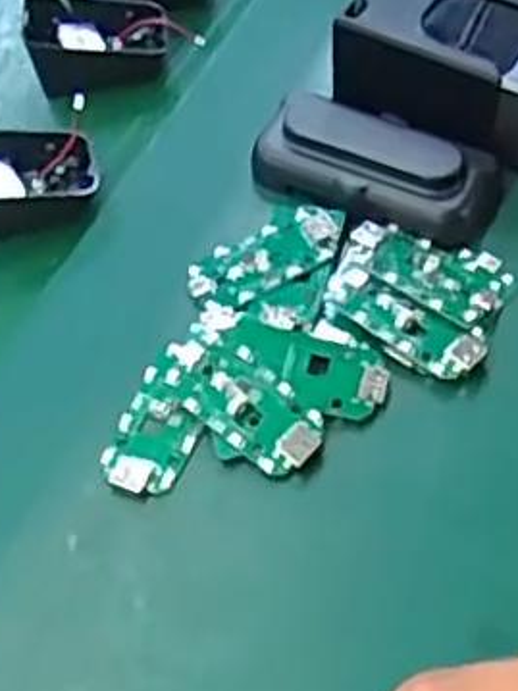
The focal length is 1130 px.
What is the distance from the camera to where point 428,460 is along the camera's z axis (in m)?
0.42

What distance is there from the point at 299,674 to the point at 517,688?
15.1cm

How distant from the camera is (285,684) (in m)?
0.39

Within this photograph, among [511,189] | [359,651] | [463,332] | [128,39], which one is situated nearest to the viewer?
[359,651]

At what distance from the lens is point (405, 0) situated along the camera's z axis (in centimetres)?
48.4

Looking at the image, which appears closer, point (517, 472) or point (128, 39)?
point (517, 472)

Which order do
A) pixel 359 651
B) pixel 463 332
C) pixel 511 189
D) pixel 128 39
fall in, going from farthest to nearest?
pixel 128 39
pixel 511 189
pixel 463 332
pixel 359 651

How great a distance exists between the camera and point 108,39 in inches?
22.55

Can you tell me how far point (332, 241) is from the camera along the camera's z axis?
1.550 ft

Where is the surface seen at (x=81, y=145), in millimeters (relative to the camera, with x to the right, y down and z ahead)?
(-82, -93, 526)

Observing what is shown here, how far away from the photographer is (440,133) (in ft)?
1.62

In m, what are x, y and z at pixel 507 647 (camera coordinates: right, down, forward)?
(0.081, 0.097, 0.380)

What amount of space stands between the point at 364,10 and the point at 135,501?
22.9cm

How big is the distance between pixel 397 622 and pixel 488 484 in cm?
6.1

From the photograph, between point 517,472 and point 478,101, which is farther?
point 478,101

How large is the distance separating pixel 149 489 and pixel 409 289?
127mm

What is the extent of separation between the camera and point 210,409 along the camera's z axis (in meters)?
0.43

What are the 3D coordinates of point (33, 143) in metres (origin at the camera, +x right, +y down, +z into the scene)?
(-0.103, -0.093, 0.518)

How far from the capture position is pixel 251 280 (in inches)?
18.48

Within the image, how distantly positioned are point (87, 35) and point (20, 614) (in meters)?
0.30

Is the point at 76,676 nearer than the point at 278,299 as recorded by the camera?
Yes

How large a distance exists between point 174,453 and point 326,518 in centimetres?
6.1

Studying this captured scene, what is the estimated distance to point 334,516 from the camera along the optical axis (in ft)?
1.36
